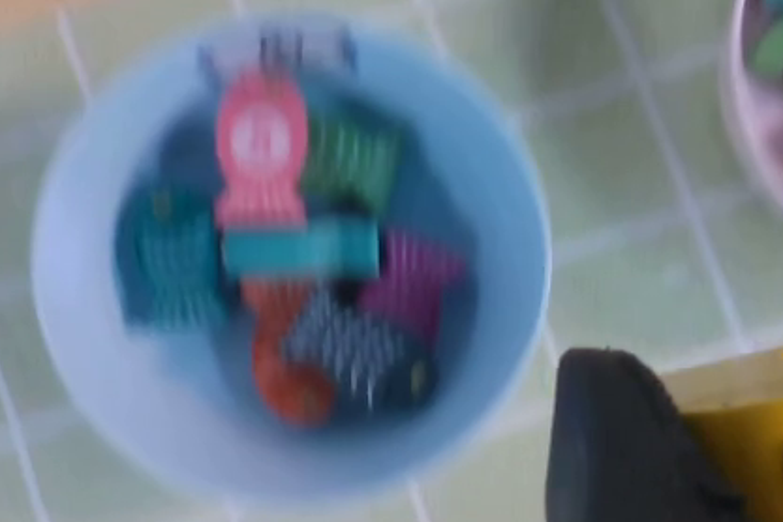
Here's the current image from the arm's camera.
(1) Let me know whether the light blue plastic bowl near (x=85, y=303) exceeds 20 cm in width.
A) No
B) Yes
Solution: A
(2) How far is the light blue plastic bowl near (x=85, y=303) from me, looking through this camera?
A) 60.1 cm
B) 278.1 cm
C) 129.2 cm
D) 27.9 cm
Solution: D
